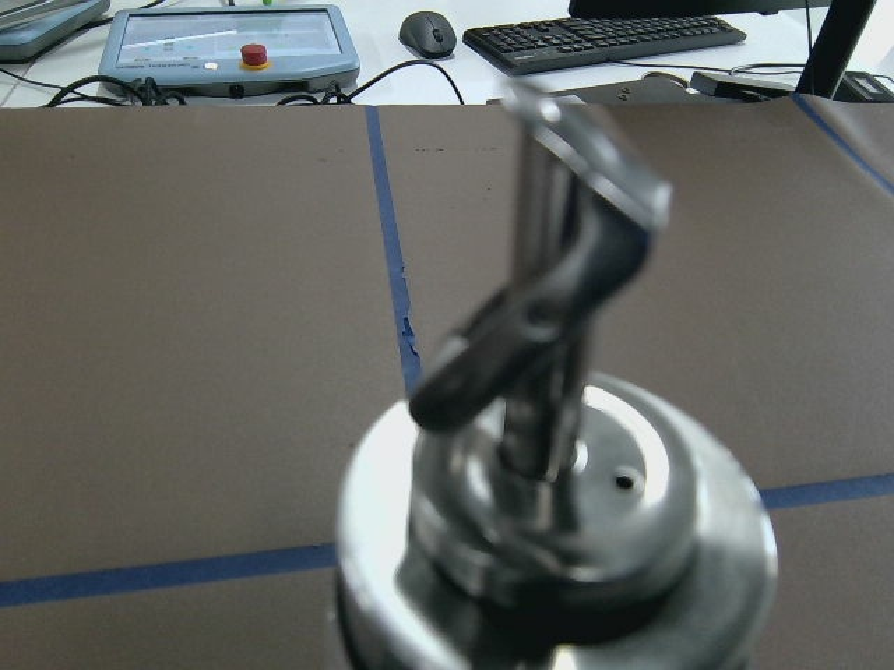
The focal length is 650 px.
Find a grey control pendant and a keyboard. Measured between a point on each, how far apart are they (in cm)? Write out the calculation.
Grey control pendant: pixel (222, 41), depth ≈ 81.3 cm
Keyboard: pixel (613, 41), depth ≈ 94.3 cm
Difference in the image plane ≈ 52.9 cm
Depth difference = 94.3 - 81.3 = 13.0 cm
Total distance = √(difference in the image plane² + depth difference²) = √(52.9² + 13.0²) = 54.5 cm
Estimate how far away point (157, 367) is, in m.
0.320
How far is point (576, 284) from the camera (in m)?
0.122
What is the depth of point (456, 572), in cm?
14.5
